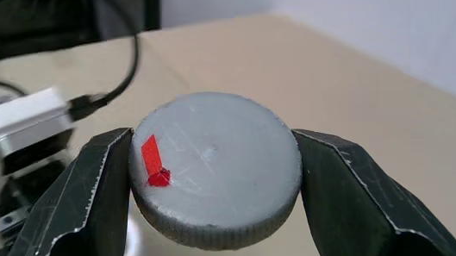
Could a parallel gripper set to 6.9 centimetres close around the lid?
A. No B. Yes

B. Yes

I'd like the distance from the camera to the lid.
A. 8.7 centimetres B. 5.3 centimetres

A. 8.7 centimetres

